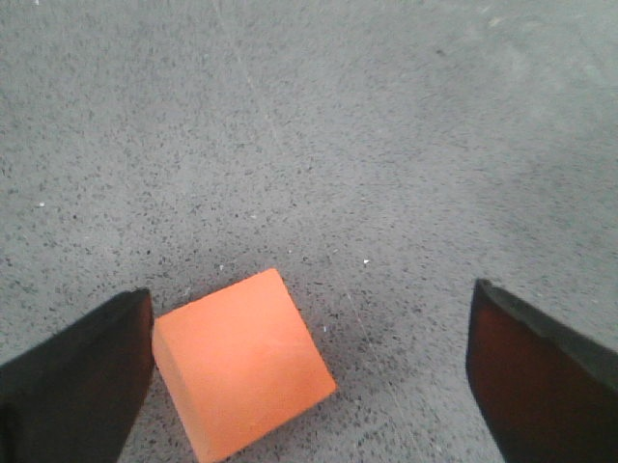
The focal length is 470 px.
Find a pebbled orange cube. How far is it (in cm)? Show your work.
Location: (241, 366)
Edges: (207, 295), (270, 429)
Apparent span = sqrt((270 - 207)^2 + (429 - 295)^2) = 148 px
Physical span: about 6.1 cm
Distance from the camera = focal length * physical span / apparent span = 470 * 6.1 / 148 = 19.4 cm
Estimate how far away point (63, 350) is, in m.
0.076
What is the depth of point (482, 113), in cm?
43.2
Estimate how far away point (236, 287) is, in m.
0.217
